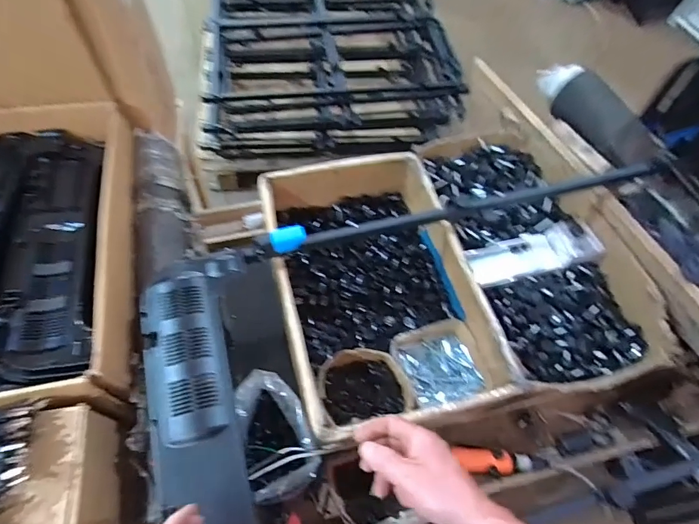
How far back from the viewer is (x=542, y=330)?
0.83 meters

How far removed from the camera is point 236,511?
50.7cm

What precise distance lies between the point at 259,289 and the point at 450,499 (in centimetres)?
64.8

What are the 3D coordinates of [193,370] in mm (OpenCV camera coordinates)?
(-225, 156, 571)

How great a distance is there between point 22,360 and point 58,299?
0.10m

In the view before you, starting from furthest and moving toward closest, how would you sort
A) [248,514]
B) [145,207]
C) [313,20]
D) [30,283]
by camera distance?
[313,20] → [145,207] → [30,283] → [248,514]

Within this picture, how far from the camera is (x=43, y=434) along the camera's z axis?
0.51m

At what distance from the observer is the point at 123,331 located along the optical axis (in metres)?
0.63

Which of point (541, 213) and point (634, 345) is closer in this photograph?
point (634, 345)

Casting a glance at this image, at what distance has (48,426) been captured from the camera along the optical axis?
510mm

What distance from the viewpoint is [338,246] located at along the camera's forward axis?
36.16 inches

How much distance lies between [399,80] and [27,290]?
201.6cm

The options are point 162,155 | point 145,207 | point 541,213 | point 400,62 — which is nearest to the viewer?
point 145,207

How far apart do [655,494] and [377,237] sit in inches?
46.74

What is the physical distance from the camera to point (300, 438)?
63.1 centimetres

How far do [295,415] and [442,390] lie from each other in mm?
297

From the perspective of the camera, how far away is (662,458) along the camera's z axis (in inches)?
32.34

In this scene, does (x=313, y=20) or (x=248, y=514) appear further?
(x=313, y=20)

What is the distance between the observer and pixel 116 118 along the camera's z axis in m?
0.77

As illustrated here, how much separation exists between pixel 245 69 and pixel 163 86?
1.20 meters

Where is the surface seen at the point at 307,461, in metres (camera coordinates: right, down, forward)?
(-0.066, 0.303, 0.620)

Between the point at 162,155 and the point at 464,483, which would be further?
the point at 162,155

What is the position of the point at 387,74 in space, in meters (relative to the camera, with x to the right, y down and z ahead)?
(0.192, -0.999, 2.206)
